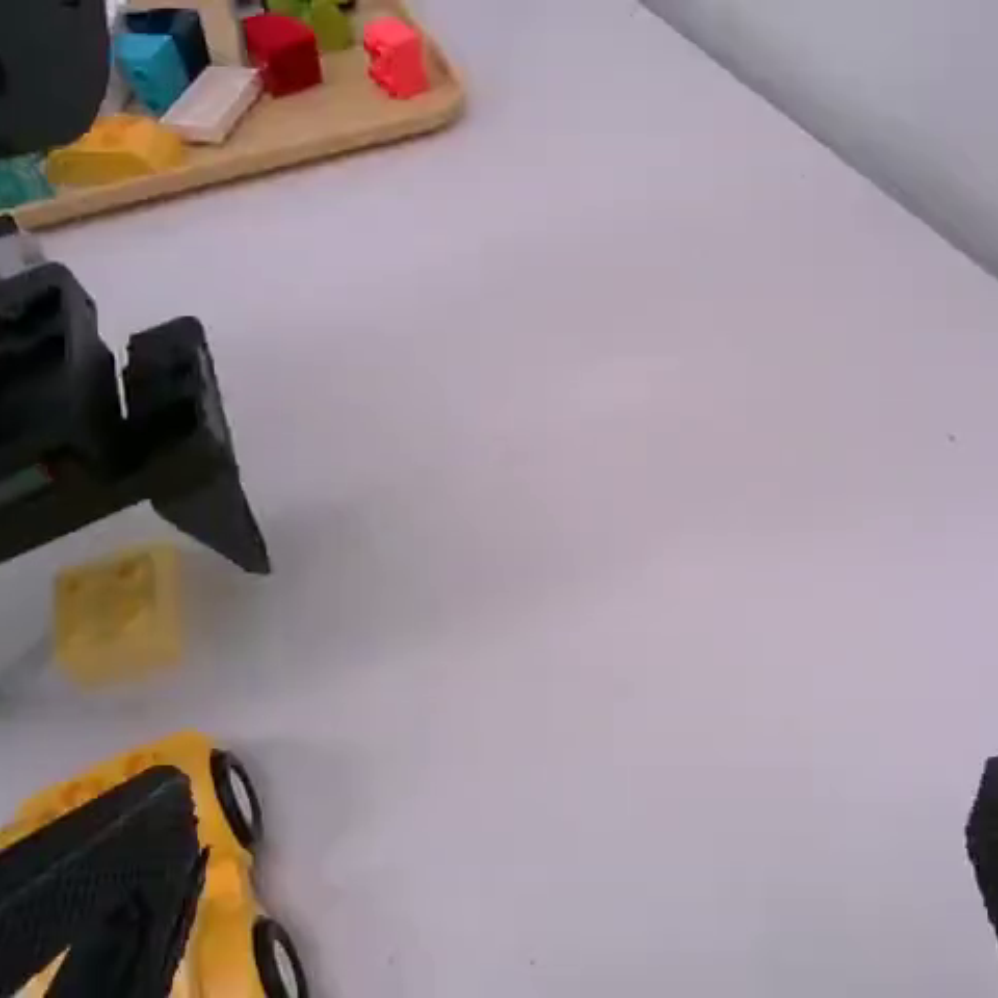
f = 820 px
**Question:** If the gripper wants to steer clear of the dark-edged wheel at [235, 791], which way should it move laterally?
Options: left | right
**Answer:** right

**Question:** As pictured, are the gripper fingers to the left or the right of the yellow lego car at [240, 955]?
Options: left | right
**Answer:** right

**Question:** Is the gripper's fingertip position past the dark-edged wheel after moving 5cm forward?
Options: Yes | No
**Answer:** No

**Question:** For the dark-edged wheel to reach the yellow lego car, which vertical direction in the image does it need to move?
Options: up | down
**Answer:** down

